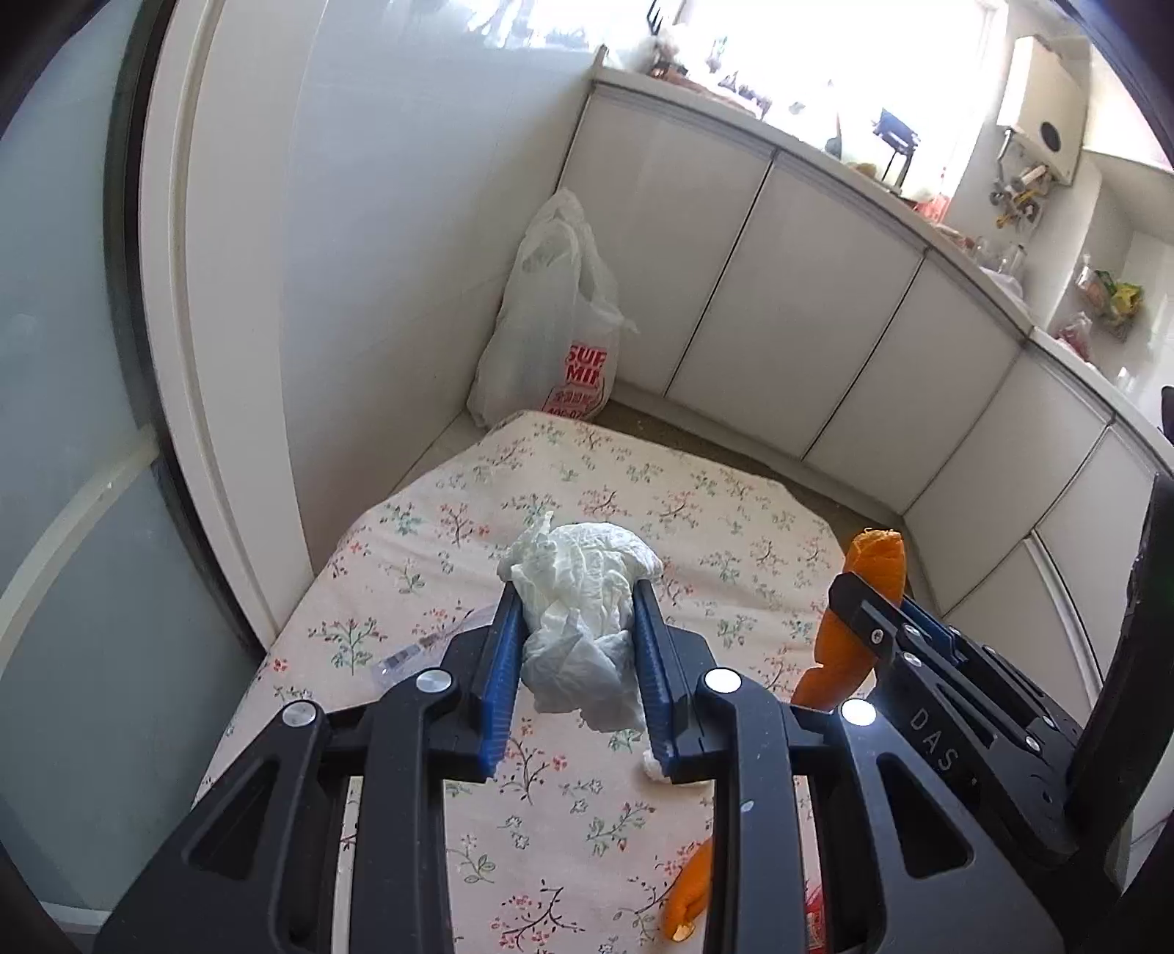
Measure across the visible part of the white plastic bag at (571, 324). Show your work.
True span ≈ 23.6 cm
Endpoints: (503, 300), (618, 341)
Span in the image = √((618 - 503)² + (341 - 300)²) = 122 px
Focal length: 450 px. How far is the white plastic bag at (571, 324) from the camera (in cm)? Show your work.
Distance from the camera = focal length × true span / span in the image = 450 × 23.6 / 122 = 87.0 cm
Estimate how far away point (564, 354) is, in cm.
83.0
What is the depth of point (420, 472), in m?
0.772
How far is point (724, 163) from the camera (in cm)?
70.6
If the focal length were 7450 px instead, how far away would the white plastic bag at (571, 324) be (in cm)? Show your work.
Distance from the camera = focal length × true span / span in the image = 7450 × 23.6 / 122 = 1441.1 cm
